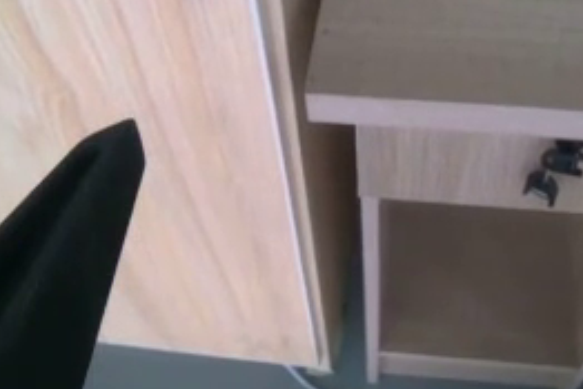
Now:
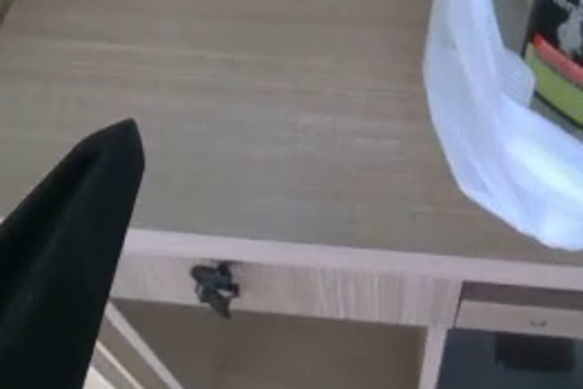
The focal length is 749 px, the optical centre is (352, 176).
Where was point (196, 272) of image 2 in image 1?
[550, 152]
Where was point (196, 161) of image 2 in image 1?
[558, 52]
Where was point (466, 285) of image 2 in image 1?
out of view
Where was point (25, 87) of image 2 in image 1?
out of view
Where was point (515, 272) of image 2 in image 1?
out of view
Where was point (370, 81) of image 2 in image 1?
out of view
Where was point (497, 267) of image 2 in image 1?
out of view
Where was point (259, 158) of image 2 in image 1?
out of view
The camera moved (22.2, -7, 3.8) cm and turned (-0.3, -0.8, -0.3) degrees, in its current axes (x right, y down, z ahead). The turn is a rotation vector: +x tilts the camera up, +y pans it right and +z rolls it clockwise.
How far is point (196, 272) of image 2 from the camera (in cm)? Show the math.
Same point in image 1: (550, 152)
Lens distortion: small
Corrected for the turn = (550, 152) rotated by (0.3, 0.8, 0.3) degrees = (561, 149)
Parallax in x = 561 − 196 = 365 px
Pixels from centre = 561 − 352 = 209 px
Depth = (focal length × move right − pixels from centre × move ahead) ÷ parallax = (749 × 22.2 − 209 × 3.8) ÷ 365 = (16627.8 − 794.2) ÷ 365 = 15833.6 ÷ 365 = 43.4 cm
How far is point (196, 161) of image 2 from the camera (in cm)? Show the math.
Same point in image 1: (558, 52)
Lens distortion: small
Corrected for the turn = (558, 52) rotated by (0.3, 0.8, 0.3) degrees = (570, 49)
Parallax in x = 570 − 196 = 374 px
Pixels from centre = 570 − 352 = 218 px
Depth = (focal length × move right − pixels from centre × move ahead) ÷ parallax = (749 × 22.2 − 218 × 3.8) ÷ 374 = (16627.8 − 828.4) ÷ 374 = 15799.4 ÷ 374 = 42.2 cm
